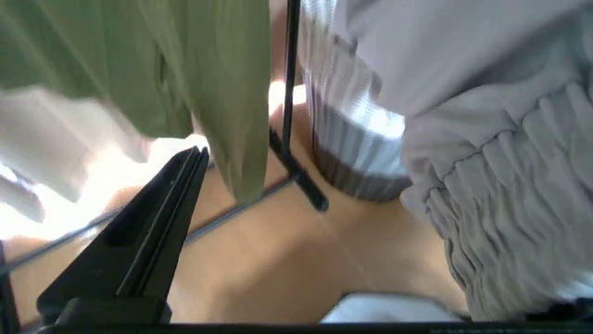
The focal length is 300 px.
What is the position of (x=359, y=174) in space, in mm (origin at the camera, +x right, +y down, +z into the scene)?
(156, 19, 720)

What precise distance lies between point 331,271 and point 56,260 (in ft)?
2.19

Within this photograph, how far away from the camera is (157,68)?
1.245 ft

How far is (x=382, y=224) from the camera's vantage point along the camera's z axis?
0.81m

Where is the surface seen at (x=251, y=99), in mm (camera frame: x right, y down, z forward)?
(-47, -75, 345)

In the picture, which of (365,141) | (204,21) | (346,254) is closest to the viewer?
(204,21)

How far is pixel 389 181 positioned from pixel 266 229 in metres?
0.33

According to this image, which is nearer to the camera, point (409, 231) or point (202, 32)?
point (202, 32)

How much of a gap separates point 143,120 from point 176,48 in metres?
0.20

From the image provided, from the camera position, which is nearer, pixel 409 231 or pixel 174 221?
pixel 174 221

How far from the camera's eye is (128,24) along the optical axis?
0.34m

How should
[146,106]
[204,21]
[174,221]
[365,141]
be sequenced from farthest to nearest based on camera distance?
1. [365,141]
2. [146,106]
3. [204,21]
4. [174,221]

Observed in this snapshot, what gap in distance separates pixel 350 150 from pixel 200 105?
37.4cm

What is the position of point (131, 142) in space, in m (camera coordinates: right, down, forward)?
(-0.413, -0.061, 0.777)

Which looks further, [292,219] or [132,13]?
[292,219]

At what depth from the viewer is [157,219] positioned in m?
0.11

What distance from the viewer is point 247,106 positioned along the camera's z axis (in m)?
0.35

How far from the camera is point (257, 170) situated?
1.559ft

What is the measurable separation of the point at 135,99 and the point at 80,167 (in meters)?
0.48

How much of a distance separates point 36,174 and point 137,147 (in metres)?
0.22

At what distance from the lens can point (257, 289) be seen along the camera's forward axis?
0.71 metres

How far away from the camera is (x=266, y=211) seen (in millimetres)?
805

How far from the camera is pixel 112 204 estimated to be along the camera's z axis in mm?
806
